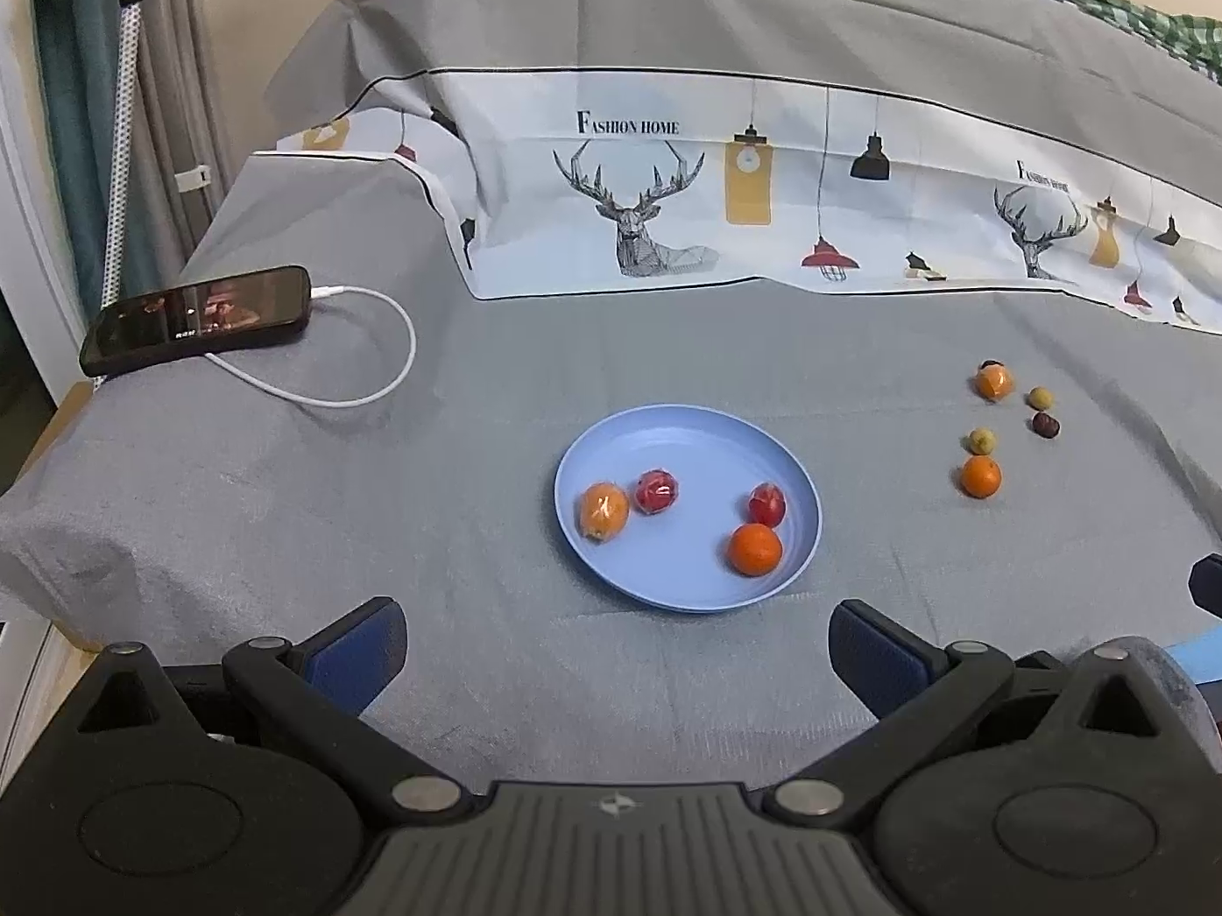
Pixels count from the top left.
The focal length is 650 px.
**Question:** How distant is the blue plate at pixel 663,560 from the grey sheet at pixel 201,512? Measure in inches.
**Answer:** approx 11.9 in

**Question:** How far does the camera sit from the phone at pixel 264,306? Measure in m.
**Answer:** Roughly 0.359 m.

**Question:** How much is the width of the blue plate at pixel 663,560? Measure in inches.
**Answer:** Around 7.7 in, I'd say.

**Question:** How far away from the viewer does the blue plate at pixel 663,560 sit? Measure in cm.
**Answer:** Estimated at 45.3 cm.

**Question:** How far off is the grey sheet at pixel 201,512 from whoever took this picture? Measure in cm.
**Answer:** Depth: 27.5 cm.

